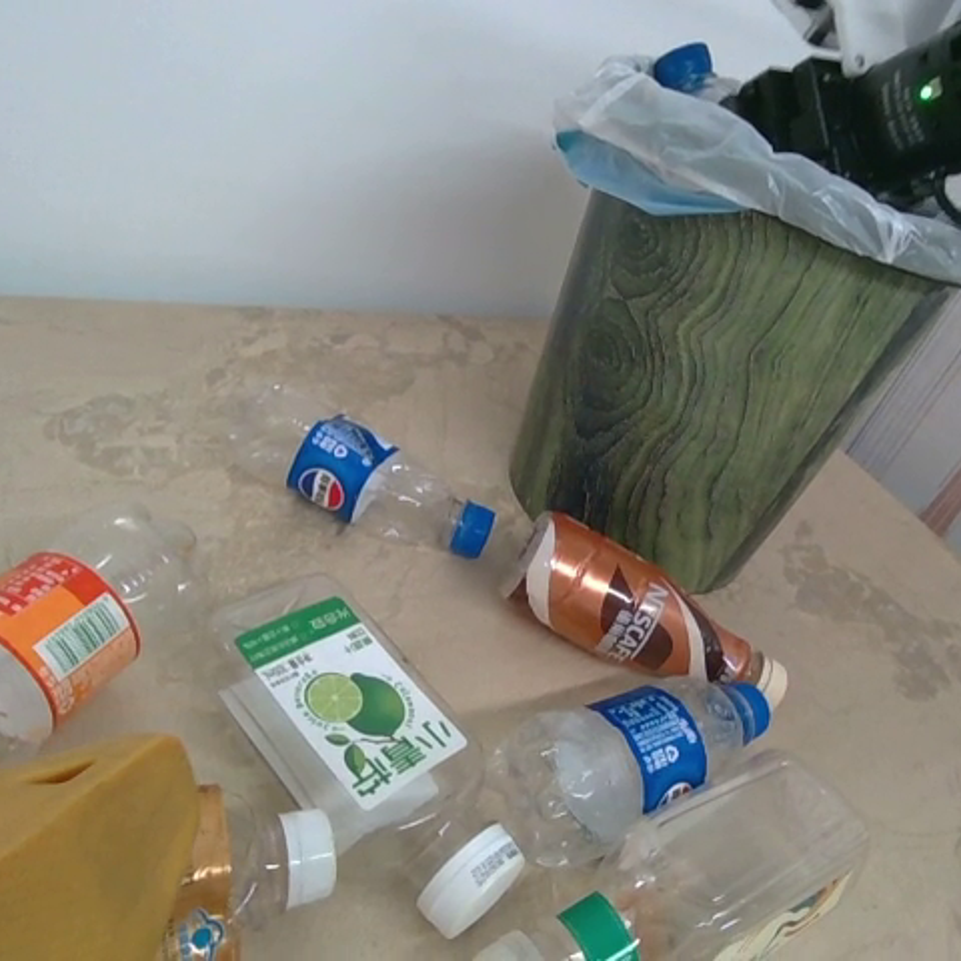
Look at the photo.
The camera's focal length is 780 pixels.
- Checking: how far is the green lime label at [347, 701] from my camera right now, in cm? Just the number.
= 31.4
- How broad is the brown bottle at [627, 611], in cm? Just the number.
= 5.5
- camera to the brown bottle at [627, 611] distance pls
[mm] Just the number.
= 406
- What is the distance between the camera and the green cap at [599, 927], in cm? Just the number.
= 27.3
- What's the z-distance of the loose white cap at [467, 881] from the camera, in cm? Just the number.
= 27.6
